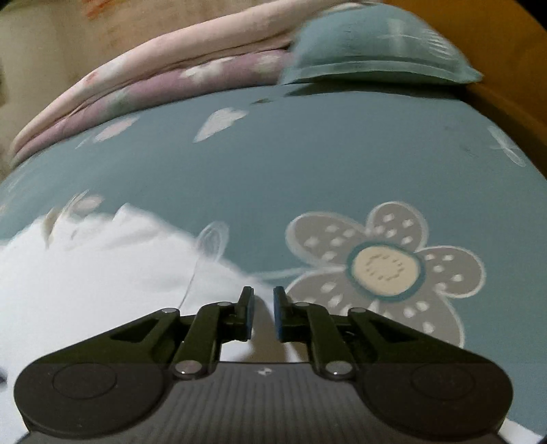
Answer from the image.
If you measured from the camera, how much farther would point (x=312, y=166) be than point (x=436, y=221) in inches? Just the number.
3.1
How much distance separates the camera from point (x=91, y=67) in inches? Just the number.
66.2
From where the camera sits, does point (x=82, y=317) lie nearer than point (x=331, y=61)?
yes
